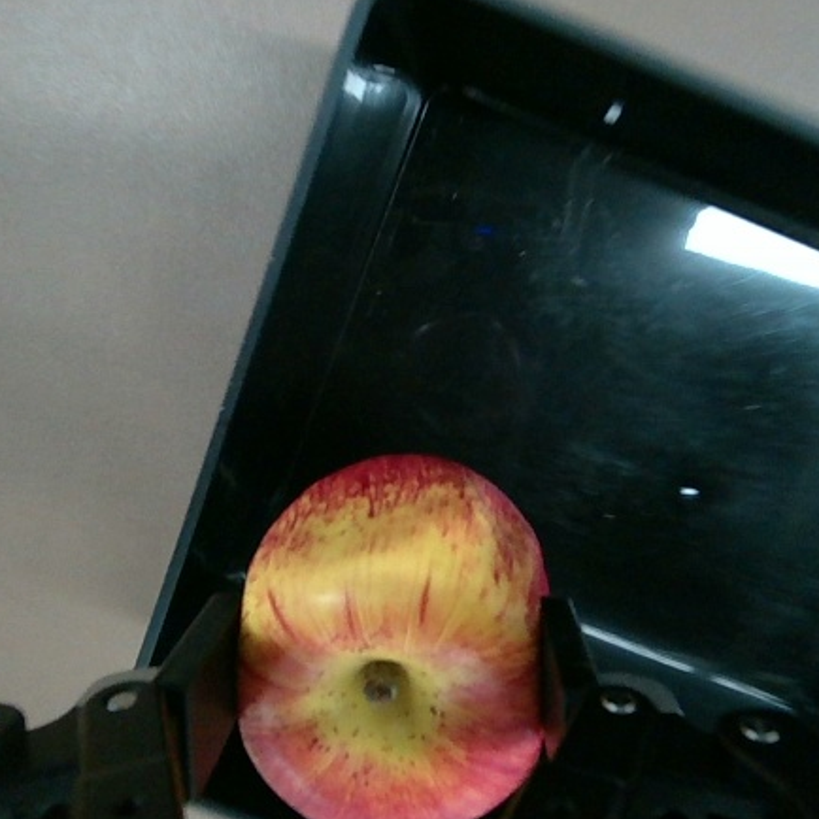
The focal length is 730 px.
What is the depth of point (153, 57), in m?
0.270
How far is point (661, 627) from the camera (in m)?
0.305
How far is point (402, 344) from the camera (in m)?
0.287
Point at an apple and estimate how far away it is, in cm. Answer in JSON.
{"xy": [399, 582], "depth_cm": 13.1}
